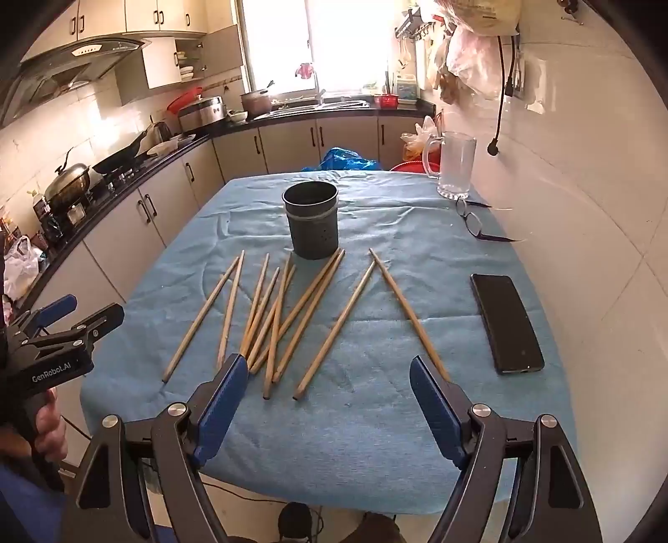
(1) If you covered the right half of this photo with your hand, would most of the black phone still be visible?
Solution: no
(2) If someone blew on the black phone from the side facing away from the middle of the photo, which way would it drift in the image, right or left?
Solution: left
